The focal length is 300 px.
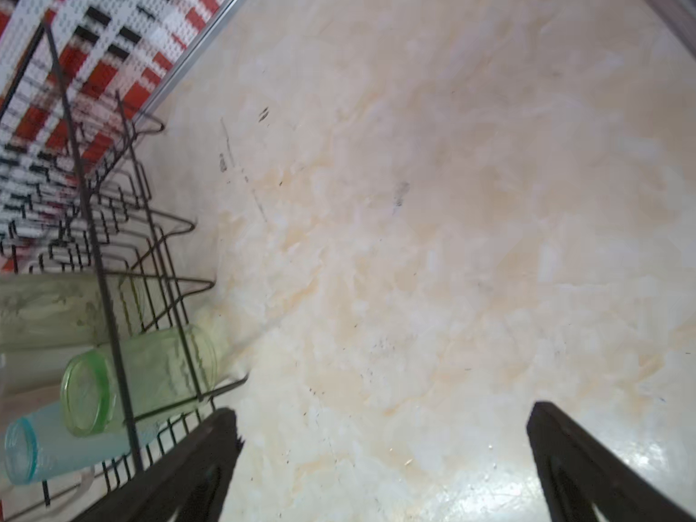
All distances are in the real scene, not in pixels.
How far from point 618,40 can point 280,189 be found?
29.8 centimetres

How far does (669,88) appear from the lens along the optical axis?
16.6 cm

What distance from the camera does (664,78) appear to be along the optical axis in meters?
0.167

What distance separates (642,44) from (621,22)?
20mm

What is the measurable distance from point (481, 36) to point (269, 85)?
0.225 metres

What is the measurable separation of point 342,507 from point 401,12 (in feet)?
1.360

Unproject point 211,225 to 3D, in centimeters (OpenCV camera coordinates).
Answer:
(-15.8, -3.9, 38.2)

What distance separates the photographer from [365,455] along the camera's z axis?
0.863 ft

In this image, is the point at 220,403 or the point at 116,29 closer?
the point at 220,403

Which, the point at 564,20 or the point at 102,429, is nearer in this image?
the point at 564,20

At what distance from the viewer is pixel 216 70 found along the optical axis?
0.395 m

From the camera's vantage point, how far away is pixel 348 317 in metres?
0.278

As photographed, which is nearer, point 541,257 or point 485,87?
point 541,257

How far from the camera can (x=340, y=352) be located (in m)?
0.281

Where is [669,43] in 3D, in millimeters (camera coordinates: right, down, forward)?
(203, -129, 167)

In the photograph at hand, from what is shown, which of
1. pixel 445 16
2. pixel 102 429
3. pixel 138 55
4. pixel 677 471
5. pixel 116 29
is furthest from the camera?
pixel 138 55

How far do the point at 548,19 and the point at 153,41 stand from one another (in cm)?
50.0

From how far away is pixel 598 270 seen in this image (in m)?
0.181

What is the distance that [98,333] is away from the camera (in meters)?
0.367

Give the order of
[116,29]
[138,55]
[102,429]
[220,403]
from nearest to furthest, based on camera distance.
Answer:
[102,429] → [220,403] → [116,29] → [138,55]

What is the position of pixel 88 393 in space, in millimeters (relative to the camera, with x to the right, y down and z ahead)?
(-200, 97, 266)

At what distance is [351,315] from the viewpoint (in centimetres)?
27.7

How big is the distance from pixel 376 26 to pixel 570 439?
0.322 meters
